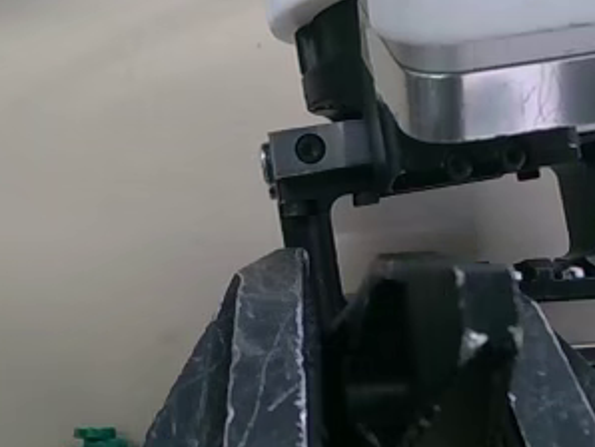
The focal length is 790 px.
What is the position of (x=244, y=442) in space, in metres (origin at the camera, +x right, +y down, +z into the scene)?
(-0.004, 0.018, 0.064)

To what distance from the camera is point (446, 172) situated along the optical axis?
0.446ft

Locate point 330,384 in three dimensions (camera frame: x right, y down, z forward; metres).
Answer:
(0.003, 0.016, 0.079)

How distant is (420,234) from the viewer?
0.185 m

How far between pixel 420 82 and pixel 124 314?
0.396 ft

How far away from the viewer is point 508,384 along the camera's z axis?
0.067m

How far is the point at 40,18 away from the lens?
0.218 m

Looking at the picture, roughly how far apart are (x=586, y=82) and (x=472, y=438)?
4.1 cm

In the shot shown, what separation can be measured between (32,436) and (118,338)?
0.029 metres

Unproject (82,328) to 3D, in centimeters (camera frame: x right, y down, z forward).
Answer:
(-5.0, 2.5, 18.7)

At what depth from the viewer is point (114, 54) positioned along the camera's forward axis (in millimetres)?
212

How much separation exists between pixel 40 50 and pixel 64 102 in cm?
1.9

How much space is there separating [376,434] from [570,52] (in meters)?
0.045

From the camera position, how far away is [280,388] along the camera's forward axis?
0.069 meters

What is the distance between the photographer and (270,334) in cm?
7.6

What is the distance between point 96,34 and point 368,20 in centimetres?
14.2

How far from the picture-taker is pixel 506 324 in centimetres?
6.6

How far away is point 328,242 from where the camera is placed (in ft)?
0.469
